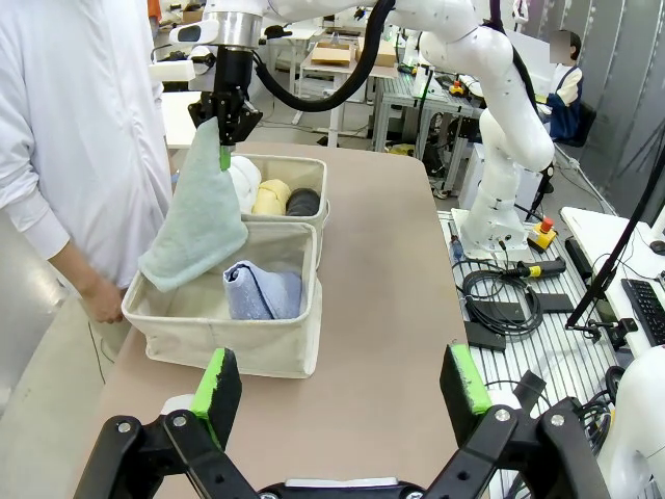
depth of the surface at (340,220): 865 millimetres
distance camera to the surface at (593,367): 763 millimetres
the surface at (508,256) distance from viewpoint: 1019 millimetres
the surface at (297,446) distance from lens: 477 millimetres
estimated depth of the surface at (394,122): 2981 millimetres
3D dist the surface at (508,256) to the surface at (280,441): 839 millimetres
